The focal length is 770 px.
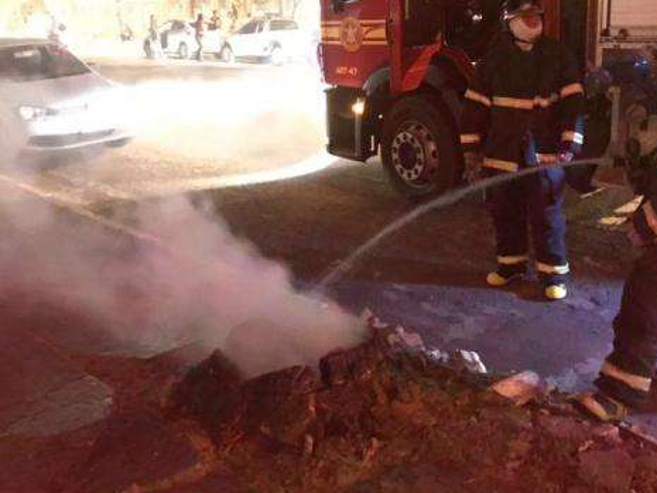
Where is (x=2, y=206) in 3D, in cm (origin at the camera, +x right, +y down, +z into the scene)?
(-314, -38, 754)

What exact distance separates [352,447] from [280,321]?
45.2 inches

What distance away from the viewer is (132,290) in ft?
17.1

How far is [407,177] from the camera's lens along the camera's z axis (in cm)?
719

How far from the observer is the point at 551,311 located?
4596 millimetres

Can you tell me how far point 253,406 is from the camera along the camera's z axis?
10.8 ft

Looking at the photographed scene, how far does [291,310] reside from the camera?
4.35 meters

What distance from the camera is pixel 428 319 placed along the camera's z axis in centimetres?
458

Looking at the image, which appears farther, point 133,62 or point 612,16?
point 133,62

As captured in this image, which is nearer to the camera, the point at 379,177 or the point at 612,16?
the point at 612,16

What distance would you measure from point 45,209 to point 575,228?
484 centimetres

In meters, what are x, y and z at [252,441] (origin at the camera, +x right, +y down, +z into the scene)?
(-0.31, 0.79, 3.18)

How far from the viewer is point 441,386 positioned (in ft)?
10.9

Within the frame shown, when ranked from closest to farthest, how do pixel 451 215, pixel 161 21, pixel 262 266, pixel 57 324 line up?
pixel 57 324 < pixel 262 266 < pixel 451 215 < pixel 161 21

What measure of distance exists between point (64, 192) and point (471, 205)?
4.22 meters

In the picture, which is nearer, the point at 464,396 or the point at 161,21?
the point at 464,396

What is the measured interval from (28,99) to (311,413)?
7.52 metres

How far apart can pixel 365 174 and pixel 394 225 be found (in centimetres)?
222

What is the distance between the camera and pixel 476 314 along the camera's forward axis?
4624 mm

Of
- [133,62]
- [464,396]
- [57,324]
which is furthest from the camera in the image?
[133,62]

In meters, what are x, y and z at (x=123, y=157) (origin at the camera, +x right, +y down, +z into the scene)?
(-2.62, -1.14, 9.95)

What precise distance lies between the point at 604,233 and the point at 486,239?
0.91 m

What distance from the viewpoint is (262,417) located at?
3.21 m
